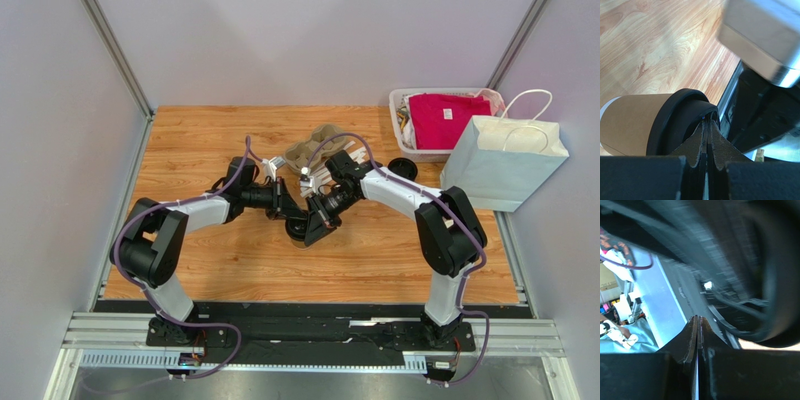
If you stretched a string from the spot at pixel 606,69 straight to the spot at pixel 678,123, how long would it be? A rough figure will do. Use a full sentence.
Answer: Between the spot at pixel 606,69 and the spot at pixel 678,123, the distance is 106 millimeters.
Please verify whether the lens is less than 300 millimeters from the takeout coffee @ 628,125.
Answer: Yes.
Guess how far the spot at pixel 678,123 is from the lens. A rough figure will do. Use a full sentence.
Answer: The z-distance from the camera to the spot at pixel 678,123 is 128 millimeters.
depth from camera for the spot at pixel 653,148
A rough figure will do. Use a full sentence.
Answer: The spot at pixel 653,148 sits 124 millimeters from the camera.
For my depth test, please say which of the spot at pixel 729,89 and the spot at pixel 620,146 is the farther object. Use a full sentence.
Answer: For the spot at pixel 729,89 versus the spot at pixel 620,146, the deeper object is the spot at pixel 729,89.
How distant is the spot at pixel 620,146 from the takeout coffee @ 628,125? A rough figure will do. Use a full sentence.
Answer: The distance from the takeout coffee @ 628,125 to the spot at pixel 620,146 is 21 millimeters.
The spot at pixel 634,82 or the spot at pixel 716,28, farther from camera? Use a full sentence.
Answer: In this photo, of the spot at pixel 634,82 and the spot at pixel 716,28, the more distant one is the spot at pixel 716,28.
Given 400 millimeters, is the spot at pixel 606,69 nearer the camera than that?
Answer: Yes.
